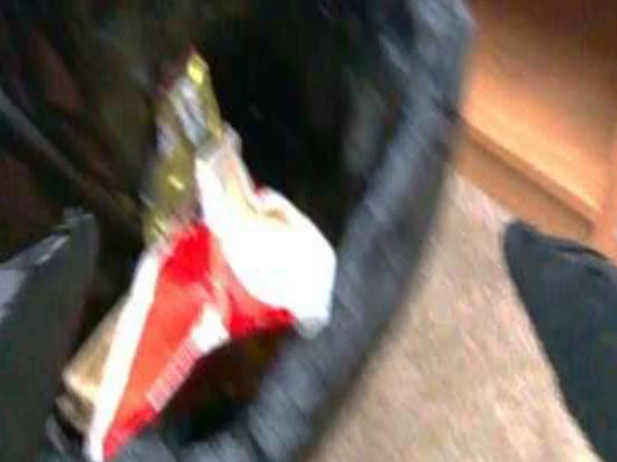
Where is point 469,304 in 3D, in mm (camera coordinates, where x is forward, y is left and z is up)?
(556, -159, -56)

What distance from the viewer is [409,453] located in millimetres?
464

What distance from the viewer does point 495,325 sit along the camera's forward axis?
539 millimetres

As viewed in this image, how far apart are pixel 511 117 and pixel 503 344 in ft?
0.675

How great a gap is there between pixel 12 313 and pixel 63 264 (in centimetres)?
2.1

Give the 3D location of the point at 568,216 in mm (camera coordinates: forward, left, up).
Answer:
(559, -255, 11)

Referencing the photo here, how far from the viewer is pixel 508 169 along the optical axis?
60.9cm

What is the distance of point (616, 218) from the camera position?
51.5cm

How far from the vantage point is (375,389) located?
0.504 m

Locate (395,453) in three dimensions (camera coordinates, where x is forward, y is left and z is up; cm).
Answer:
(46.5, -7.2, -14.2)

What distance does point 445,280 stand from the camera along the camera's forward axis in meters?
0.579

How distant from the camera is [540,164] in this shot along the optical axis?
0.569 meters

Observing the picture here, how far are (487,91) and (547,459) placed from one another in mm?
334

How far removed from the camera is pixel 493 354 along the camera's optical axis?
1.699 feet

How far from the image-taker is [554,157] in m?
0.574
